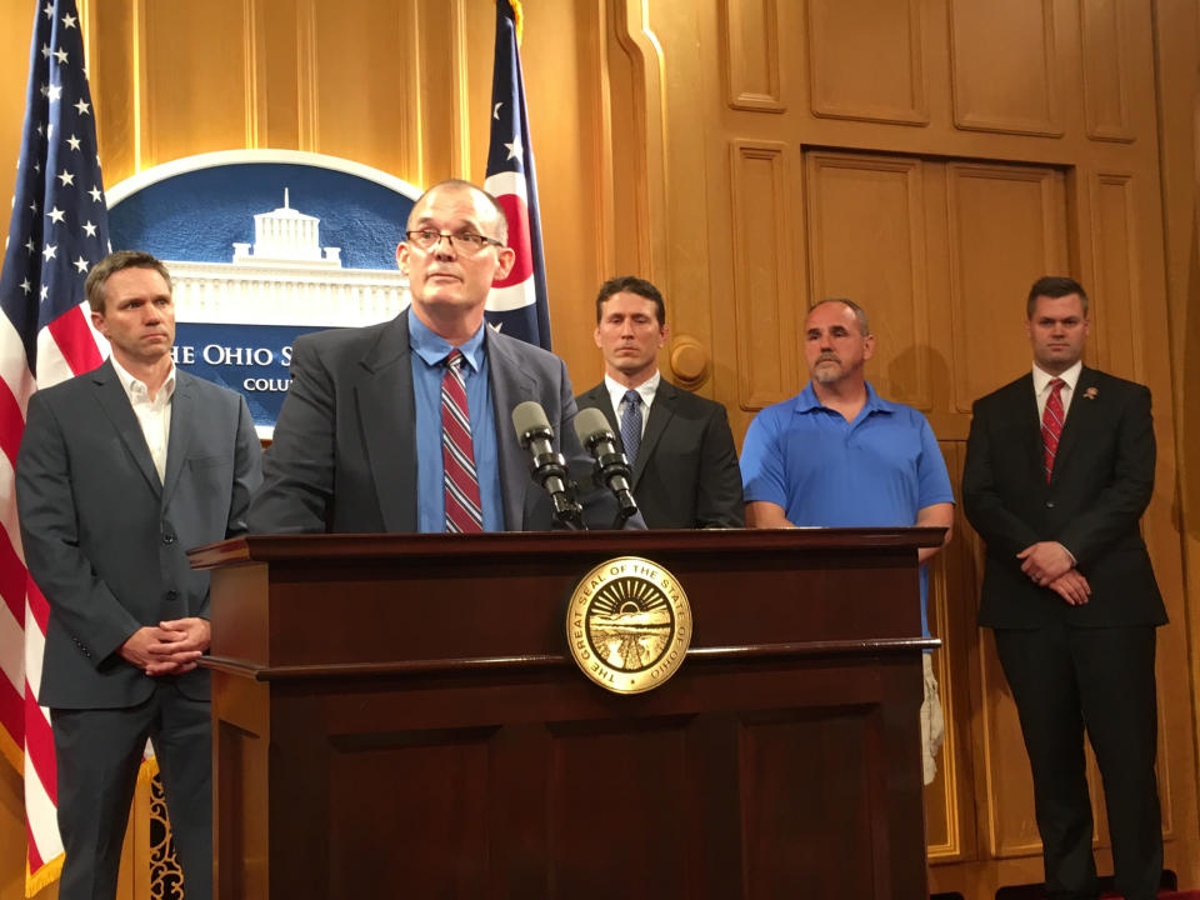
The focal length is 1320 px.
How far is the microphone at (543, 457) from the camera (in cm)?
195.7
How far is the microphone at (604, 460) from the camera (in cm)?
202.7
